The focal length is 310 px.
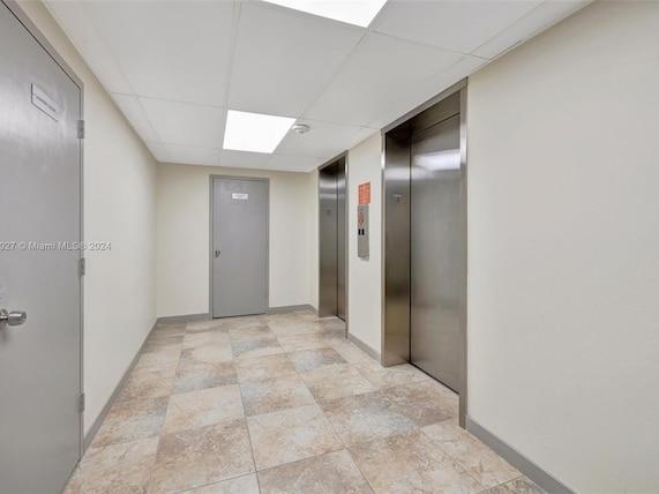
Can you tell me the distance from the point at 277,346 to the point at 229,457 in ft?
6.32

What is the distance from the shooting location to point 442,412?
2438mm

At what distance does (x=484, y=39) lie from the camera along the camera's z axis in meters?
1.72

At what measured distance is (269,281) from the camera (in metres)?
5.43

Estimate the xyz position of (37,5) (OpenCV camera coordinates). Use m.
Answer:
(-1.37, -1.14, 1.48)

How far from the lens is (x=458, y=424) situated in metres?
2.27

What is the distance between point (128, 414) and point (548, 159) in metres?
3.34

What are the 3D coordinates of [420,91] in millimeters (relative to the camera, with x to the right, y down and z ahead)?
(699, -1185, 2362)

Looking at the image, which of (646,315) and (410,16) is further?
(410,16)

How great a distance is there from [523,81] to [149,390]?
367cm

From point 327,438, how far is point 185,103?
2781 millimetres

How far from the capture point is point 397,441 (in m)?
2.09

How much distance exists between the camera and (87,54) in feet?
6.24

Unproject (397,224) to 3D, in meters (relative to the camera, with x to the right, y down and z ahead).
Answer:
(0.73, -0.24, 3.28)

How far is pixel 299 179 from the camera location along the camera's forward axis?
558 cm

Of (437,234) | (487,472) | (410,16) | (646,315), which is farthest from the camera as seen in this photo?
(437,234)

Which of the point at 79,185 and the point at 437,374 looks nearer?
the point at 79,185

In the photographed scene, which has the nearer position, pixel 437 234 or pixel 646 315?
pixel 646 315

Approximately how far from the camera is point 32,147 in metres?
1.41

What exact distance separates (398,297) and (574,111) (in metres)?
2.22

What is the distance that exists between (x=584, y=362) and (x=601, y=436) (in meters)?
0.33

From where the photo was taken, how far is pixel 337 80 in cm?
217

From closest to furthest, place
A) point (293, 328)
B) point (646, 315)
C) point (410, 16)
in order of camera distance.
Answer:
point (646, 315), point (410, 16), point (293, 328)
